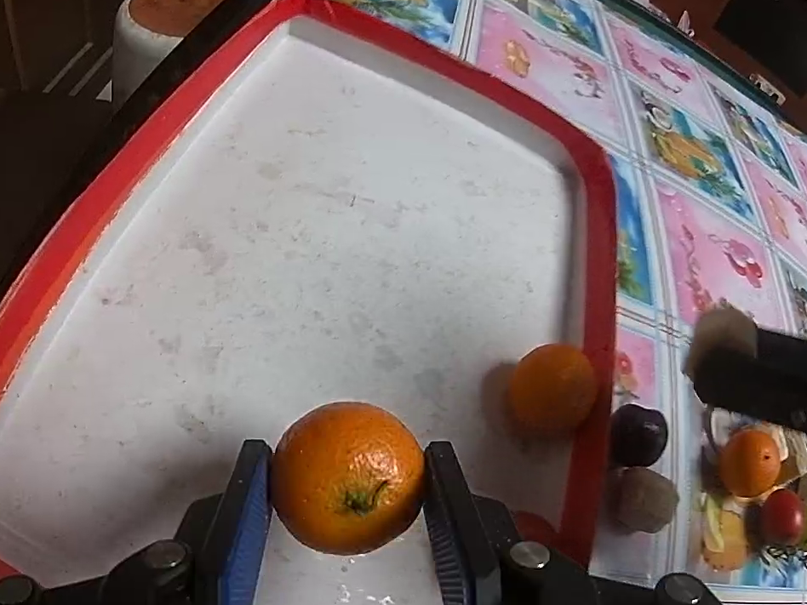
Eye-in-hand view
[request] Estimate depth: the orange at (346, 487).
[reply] About 3.9 in.
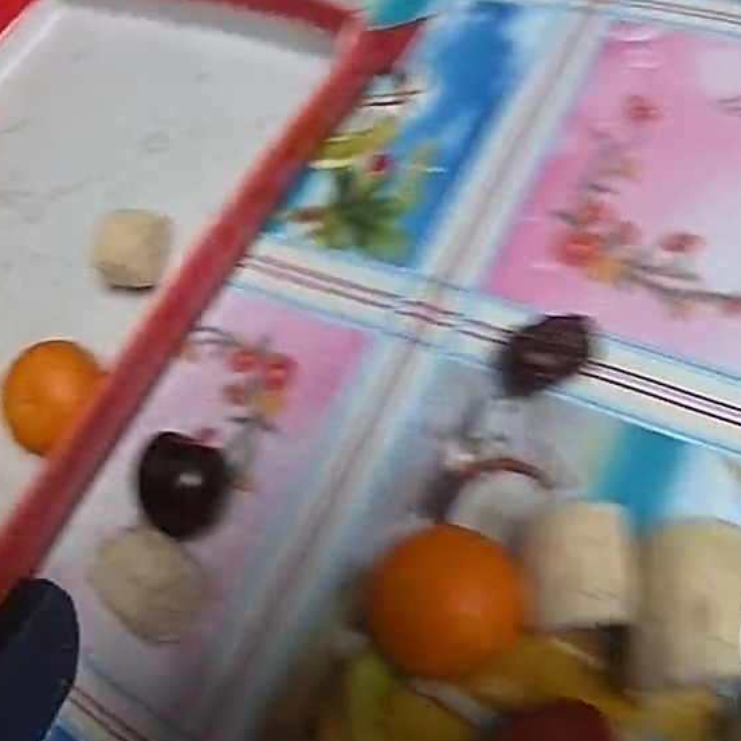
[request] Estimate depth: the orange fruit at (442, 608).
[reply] About 6.4 in.
